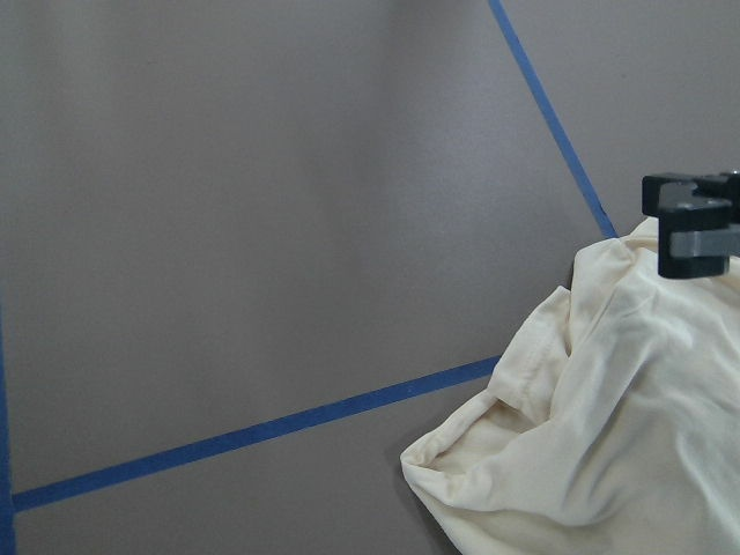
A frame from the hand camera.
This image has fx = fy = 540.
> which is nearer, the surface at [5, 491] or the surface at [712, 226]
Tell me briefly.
The nearer one is the surface at [712, 226].
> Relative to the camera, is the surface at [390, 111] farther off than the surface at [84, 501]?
Yes
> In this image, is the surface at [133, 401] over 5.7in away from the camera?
Yes
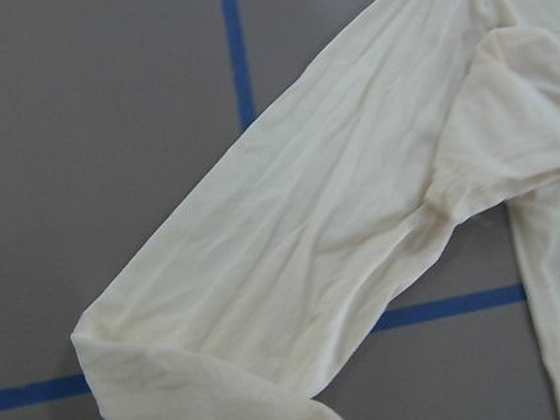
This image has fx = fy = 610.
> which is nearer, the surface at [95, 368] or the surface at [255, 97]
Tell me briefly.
The nearer one is the surface at [95, 368].
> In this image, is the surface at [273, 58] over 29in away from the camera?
No
